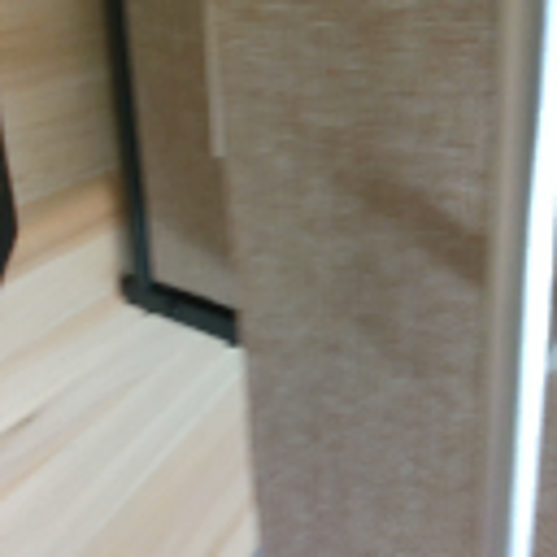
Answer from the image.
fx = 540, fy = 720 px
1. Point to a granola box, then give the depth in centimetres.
Not in this picture
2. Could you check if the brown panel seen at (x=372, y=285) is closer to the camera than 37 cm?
Yes
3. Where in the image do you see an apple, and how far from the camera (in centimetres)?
Can't see any apple
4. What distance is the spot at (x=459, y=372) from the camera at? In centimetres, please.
15.5
